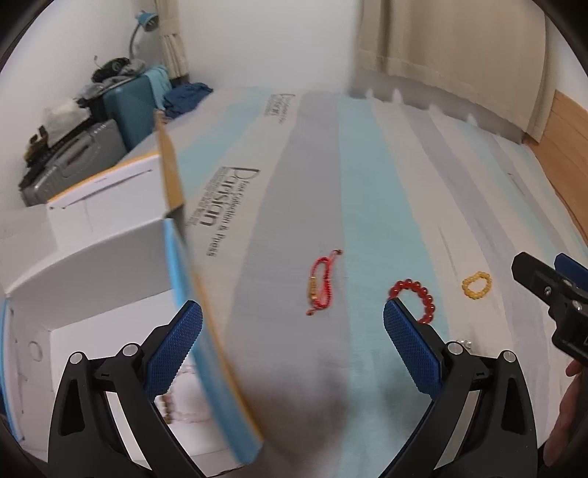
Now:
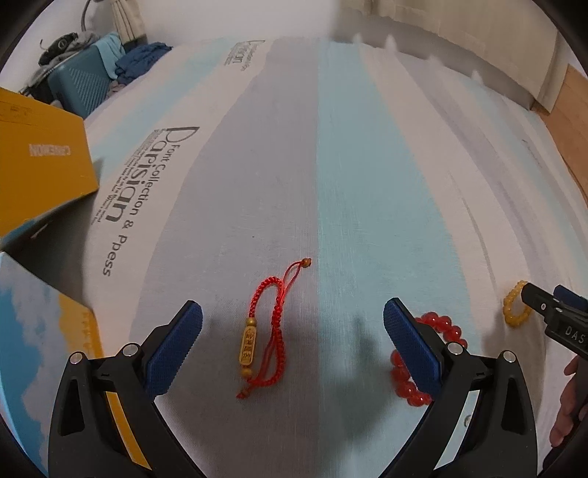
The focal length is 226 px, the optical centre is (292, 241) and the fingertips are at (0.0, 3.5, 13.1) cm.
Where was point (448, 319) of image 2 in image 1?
[418, 283]
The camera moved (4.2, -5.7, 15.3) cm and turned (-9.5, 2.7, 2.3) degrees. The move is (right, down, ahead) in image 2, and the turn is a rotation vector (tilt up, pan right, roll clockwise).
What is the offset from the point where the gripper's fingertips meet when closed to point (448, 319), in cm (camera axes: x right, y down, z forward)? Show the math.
Same point in image 1: (418, 283)
Lens distortion: too large to triangulate
Depth ~ 14.1 cm
Right of the camera ~ 12.5 cm
Down from the camera ~ 6.2 cm
From the fingertips = (right, down, depth) - fingertips = (12.5, 6.2, 14.1) - (0.0, 3.5, 13.1) = (12.5, 2.7, 1.0) cm
Between the fingers? no
